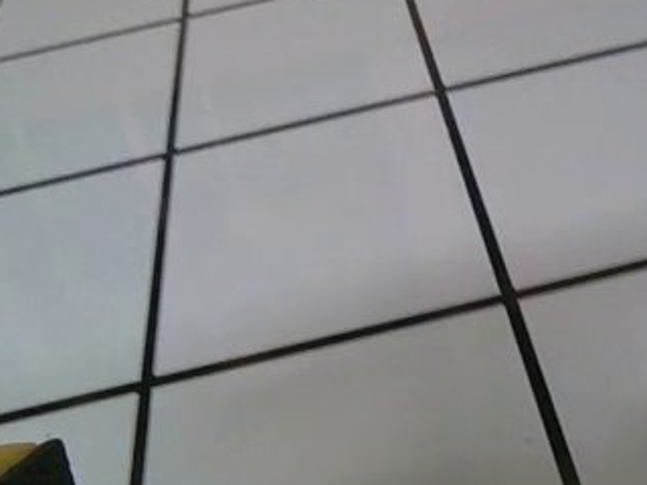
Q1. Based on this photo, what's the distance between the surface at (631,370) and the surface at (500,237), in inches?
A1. 2.3 in

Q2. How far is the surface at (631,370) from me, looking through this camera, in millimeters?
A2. 188 mm

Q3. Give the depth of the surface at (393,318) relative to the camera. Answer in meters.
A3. 0.219 m

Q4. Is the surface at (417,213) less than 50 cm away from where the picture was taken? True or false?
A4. True

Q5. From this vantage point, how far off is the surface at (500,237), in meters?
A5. 0.229 m

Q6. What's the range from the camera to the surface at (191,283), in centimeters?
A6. 24.7 cm

